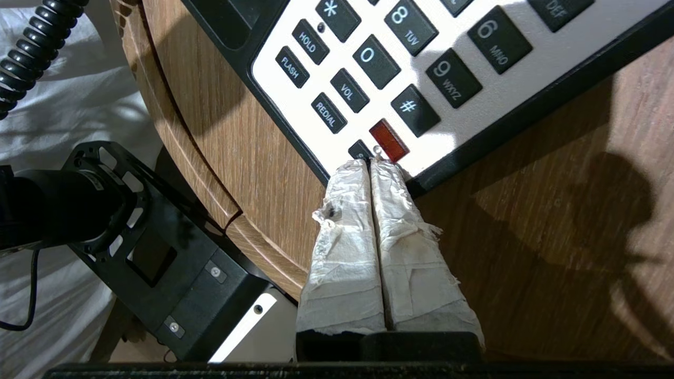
keys position in the image: <378, 63>
farther from lens, the surface at <33, 272> or the red key: surface at <33, 272>
